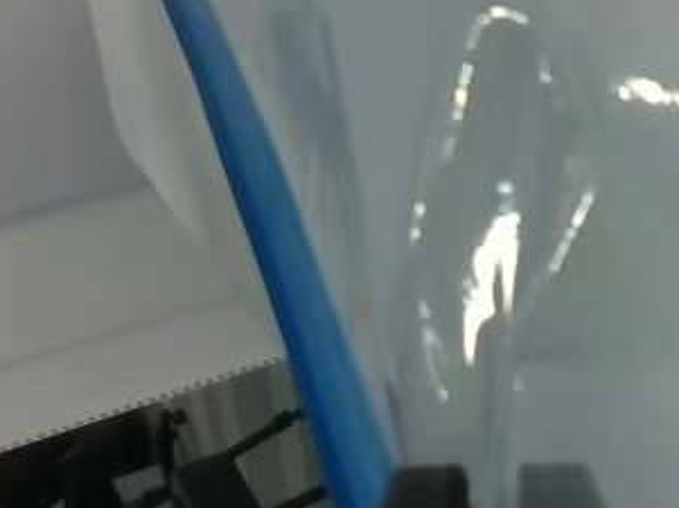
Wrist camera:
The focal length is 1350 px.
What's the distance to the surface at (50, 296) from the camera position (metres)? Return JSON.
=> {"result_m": 1.583}
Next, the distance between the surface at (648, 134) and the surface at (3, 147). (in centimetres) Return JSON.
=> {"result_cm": 74.7}
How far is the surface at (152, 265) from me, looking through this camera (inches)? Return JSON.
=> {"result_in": 62.5}
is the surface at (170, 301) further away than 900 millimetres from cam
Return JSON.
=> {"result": true}
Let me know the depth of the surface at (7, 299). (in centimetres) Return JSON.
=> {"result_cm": 157.4}
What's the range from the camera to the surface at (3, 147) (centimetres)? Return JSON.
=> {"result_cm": 96.2}
